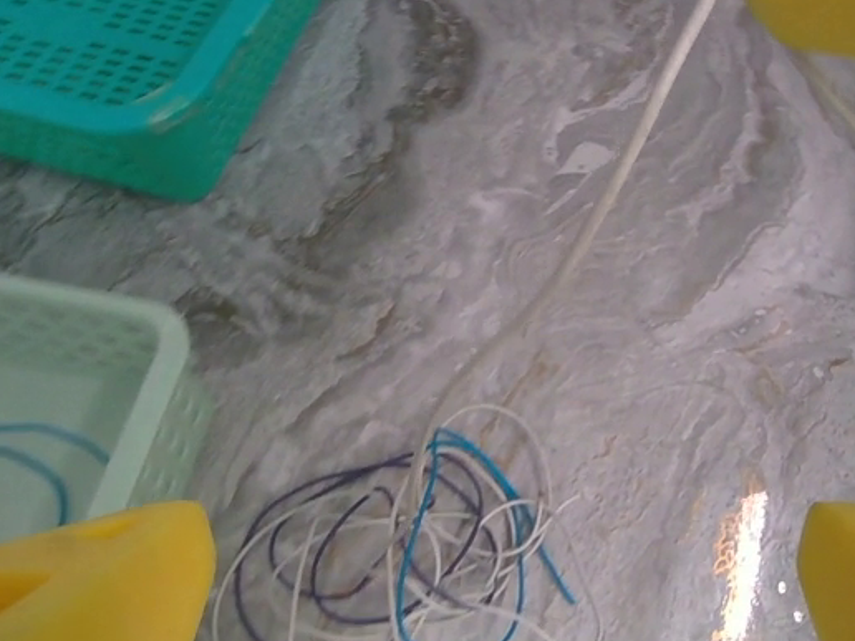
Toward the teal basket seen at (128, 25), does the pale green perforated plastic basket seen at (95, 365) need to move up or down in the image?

Up.

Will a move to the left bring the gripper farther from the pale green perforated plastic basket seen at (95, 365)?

No.

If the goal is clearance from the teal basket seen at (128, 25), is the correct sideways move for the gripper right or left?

Right.

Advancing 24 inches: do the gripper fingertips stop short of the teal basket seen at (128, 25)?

No.

